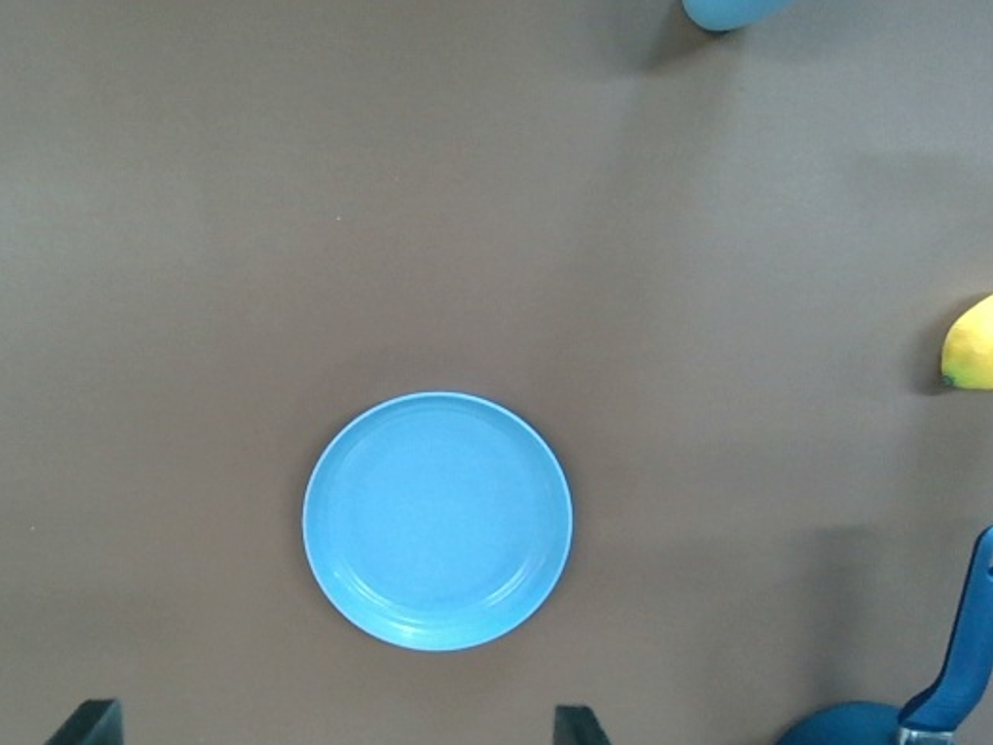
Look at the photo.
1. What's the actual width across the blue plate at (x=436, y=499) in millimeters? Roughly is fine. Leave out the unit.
200
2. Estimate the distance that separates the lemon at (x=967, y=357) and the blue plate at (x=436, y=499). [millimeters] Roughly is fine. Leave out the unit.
384
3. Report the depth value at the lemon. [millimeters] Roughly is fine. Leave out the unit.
505
